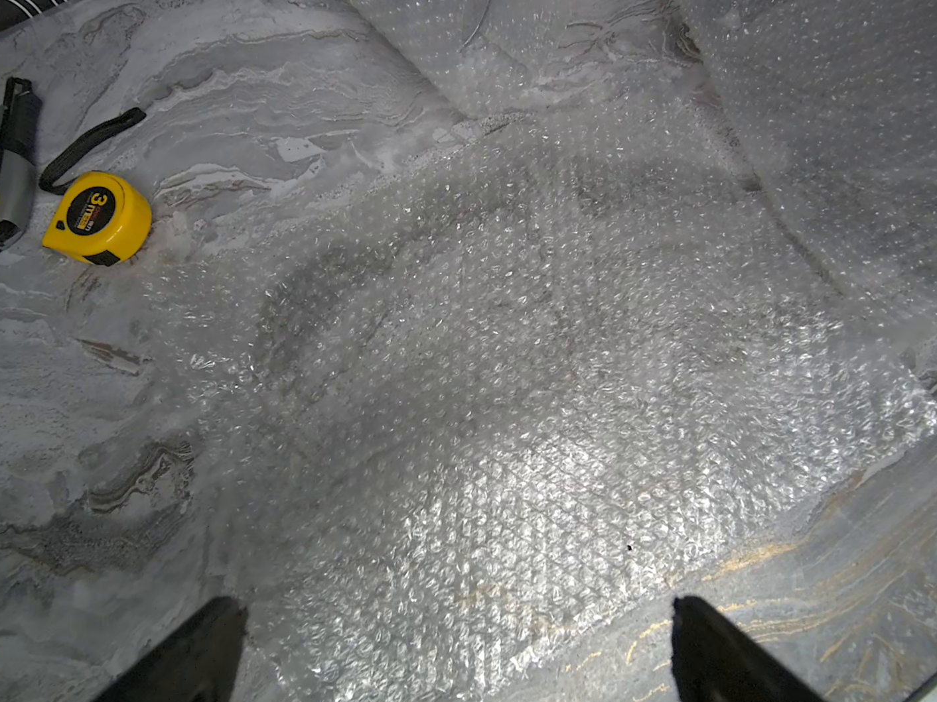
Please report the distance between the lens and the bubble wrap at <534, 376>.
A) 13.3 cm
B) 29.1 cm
B
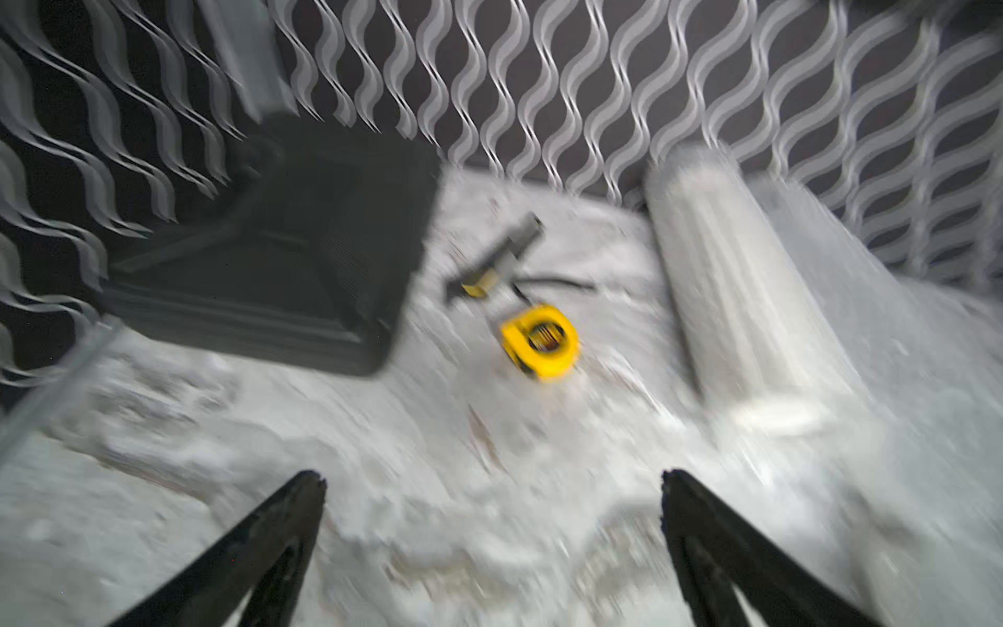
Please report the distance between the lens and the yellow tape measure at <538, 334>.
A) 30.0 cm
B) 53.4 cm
A
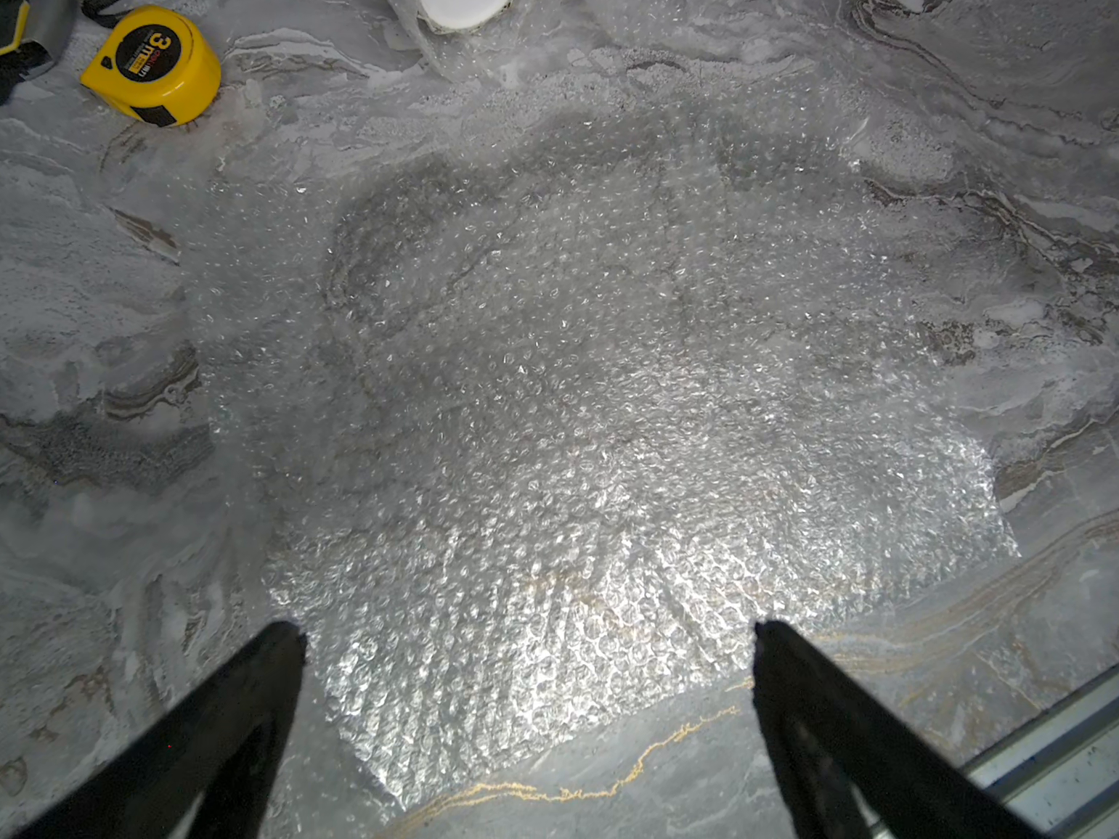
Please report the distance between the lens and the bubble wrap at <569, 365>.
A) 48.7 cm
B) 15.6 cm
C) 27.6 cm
C
